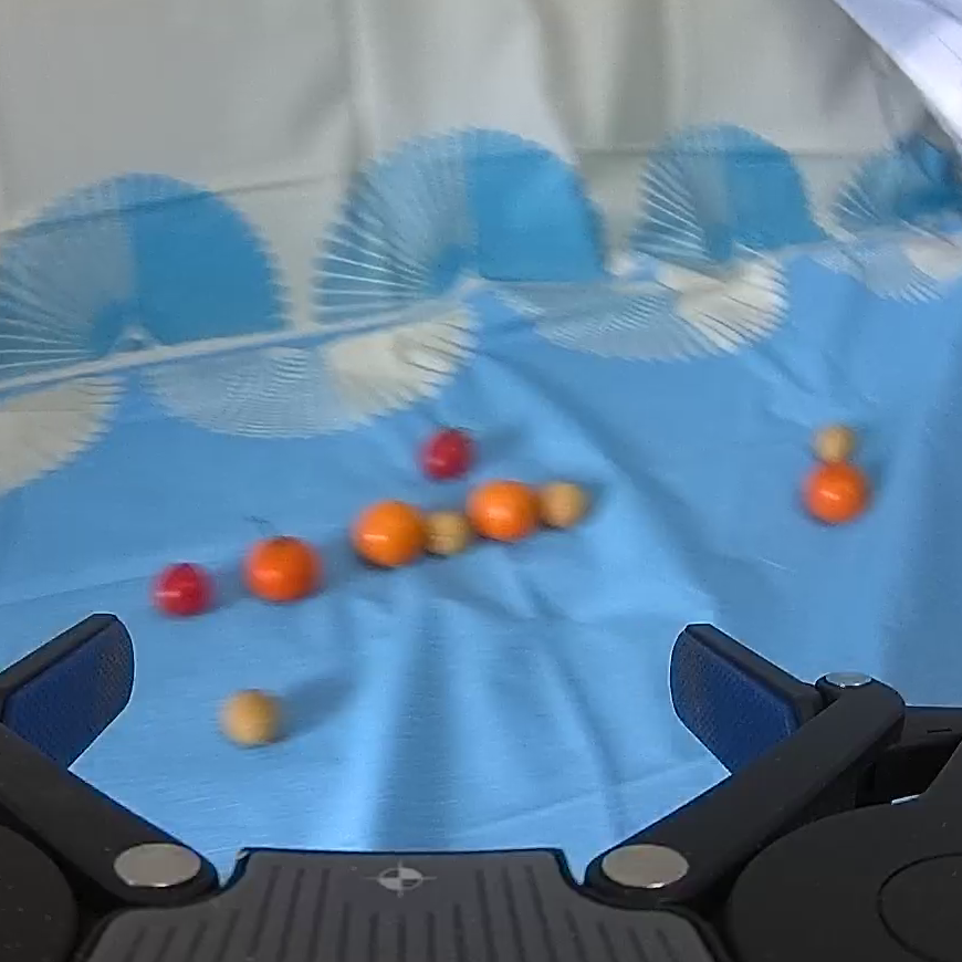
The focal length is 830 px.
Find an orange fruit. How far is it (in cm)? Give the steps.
Position in the image: (390, 531)
Edges: (352, 533), (425, 533)
Apparent size = 425 - 352 = 73 px
True size ≈ 4.3 cm
Distance = focal length * true size / apparent size = 830 * 4.3 / 73 = 48.9 cm
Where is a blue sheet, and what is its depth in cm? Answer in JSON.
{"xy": [477, 701], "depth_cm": 39.0}
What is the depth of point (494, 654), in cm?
41.9
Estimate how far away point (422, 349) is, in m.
0.70
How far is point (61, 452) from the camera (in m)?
0.62
